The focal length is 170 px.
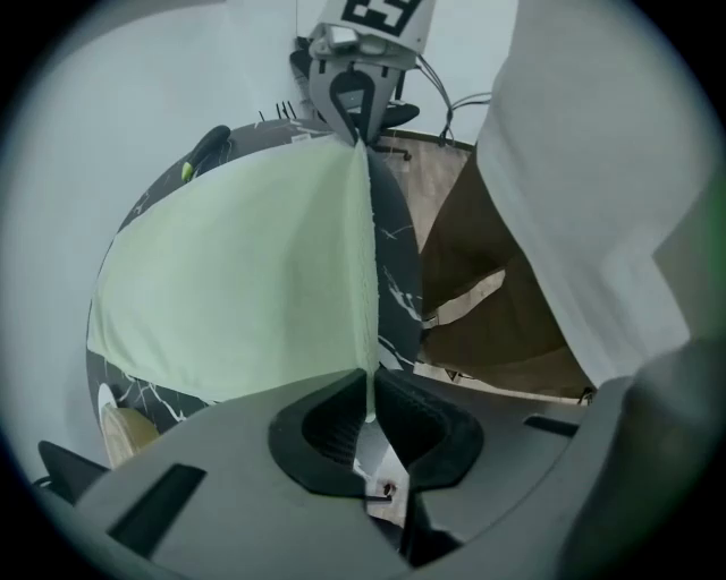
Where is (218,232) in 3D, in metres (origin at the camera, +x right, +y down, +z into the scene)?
(-0.162, -0.062, 0.149)

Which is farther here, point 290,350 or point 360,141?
point 360,141

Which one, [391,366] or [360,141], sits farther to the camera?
[360,141]

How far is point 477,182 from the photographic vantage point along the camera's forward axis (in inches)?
6.82

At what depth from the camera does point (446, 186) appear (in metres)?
1.136

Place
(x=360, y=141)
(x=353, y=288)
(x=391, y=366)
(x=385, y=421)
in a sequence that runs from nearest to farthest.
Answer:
(x=385, y=421), (x=391, y=366), (x=353, y=288), (x=360, y=141)

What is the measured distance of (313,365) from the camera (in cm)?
12.1

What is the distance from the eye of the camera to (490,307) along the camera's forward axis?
0.210m

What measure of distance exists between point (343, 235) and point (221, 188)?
0.186 m

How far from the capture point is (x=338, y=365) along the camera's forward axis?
0.120m

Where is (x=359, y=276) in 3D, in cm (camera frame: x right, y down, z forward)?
(-0.5, -0.9, 13.5)

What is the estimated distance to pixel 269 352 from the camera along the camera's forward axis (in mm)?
122

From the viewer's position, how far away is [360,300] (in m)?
0.130

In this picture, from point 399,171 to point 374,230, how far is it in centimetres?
135.9

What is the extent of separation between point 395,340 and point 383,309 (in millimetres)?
24

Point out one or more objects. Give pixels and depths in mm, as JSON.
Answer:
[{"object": "towel", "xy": [251, 284], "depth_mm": 138}]

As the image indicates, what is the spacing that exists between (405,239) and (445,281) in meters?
0.256

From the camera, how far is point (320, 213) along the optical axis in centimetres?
15.5
